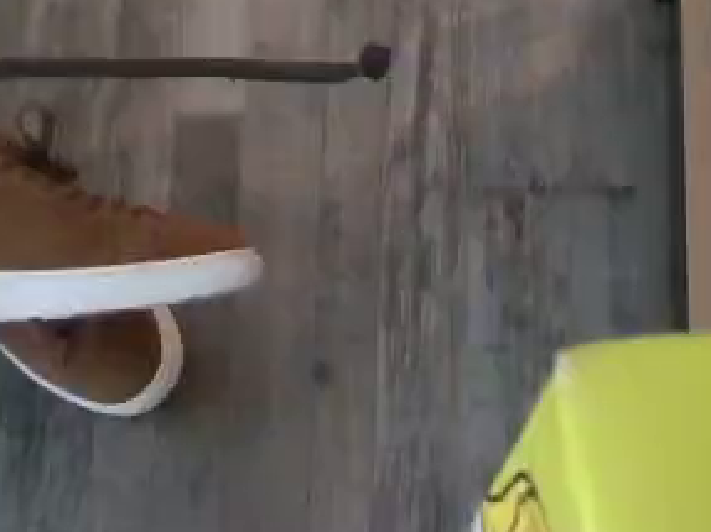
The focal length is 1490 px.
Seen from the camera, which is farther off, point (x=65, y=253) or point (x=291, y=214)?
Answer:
Point (x=291, y=214).
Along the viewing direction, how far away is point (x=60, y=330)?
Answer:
Roughly 109.9 cm.
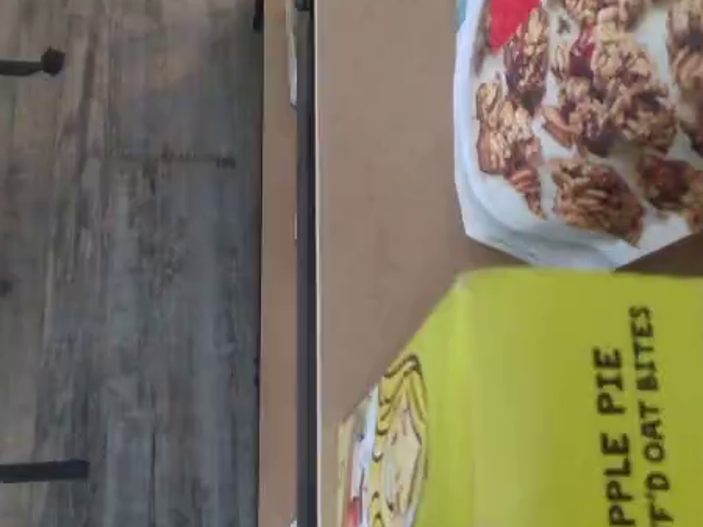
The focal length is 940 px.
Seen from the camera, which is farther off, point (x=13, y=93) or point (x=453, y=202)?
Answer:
Point (x=13, y=93).
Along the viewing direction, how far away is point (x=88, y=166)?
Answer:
Roughly 107.5 cm.
